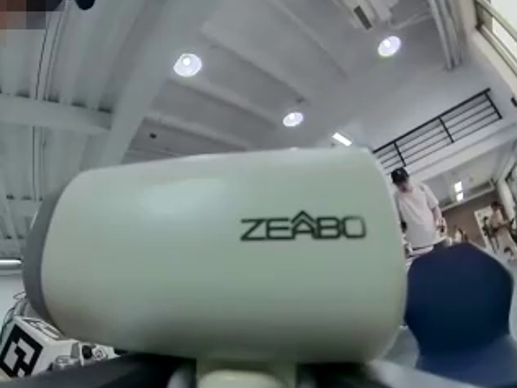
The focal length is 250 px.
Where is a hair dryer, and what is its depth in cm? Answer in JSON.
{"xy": [226, 257], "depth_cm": 6.5}
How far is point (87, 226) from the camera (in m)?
0.071
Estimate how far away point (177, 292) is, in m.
0.066
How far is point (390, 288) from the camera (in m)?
0.061
